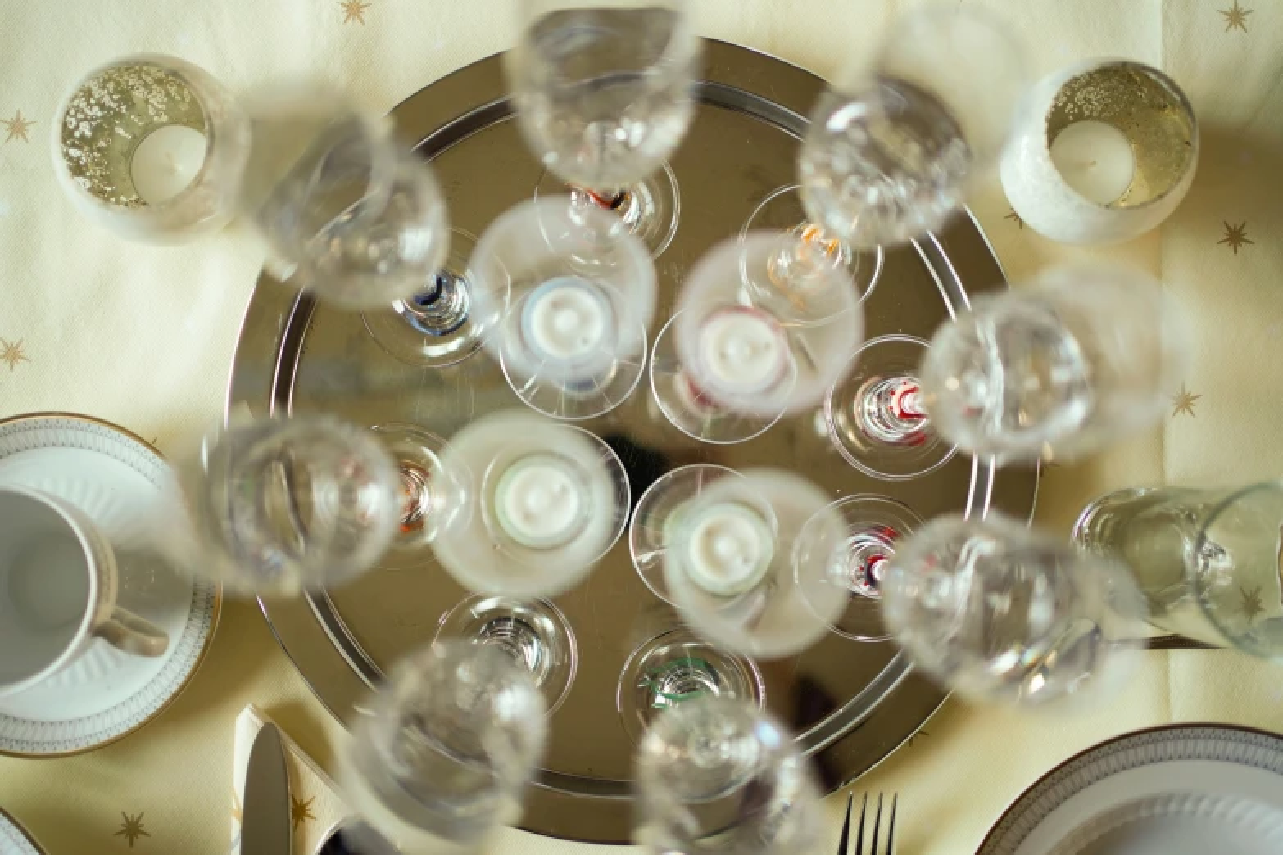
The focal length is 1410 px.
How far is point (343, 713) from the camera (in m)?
0.621
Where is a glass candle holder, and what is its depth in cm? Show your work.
Position in the image: (1100, 153)
Opposite edges: (1016, 210), (1183, 95)
Span in the image = √((1183 − 1016)² + (210 − 95)²) = 203 px
Physical span ≈ 8.9 cm
Distance from the camera = focal length × physical span ÷ span in the image = 1410 × 8.9 ÷ 203 = 61.8 cm
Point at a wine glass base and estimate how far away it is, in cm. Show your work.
Position in the image: (680, 678)
Opposite edges: (616, 690), (756, 665)
Span in the image = √((756 − 616)² + (690 − 665)²) = 142 px
Physical span ≈ 6.3 cm
Distance from the camera = focal length × physical span ÷ span in the image = 1410 × 6.3 ÷ 142 = 62.6 cm
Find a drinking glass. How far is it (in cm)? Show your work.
Position in the image: (1056, 364)
Opposite edges: (924, 403), (1187, 325)
Span in the image = √((1187 − 924)² + (403 − 325)²) = 274 px
Physical span ≈ 11.1 cm
Distance from the camera = focal length × physical span ÷ span in the image = 1410 × 11.1 ÷ 274 = 57.1 cm
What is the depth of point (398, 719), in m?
0.564
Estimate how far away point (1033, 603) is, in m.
0.561
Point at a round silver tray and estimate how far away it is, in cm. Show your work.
Position in the image: (615, 598)
Opposite edges: (497, 61), (628, 834)
Span in the image = √((628 − 497)² + (834 − 61)²) = 784 px
Physical span ≈ 35.0 cm
Distance from the camera = focal length × physical span ÷ span in the image = 1410 × 35.0 ÷ 784 = 62.9 cm
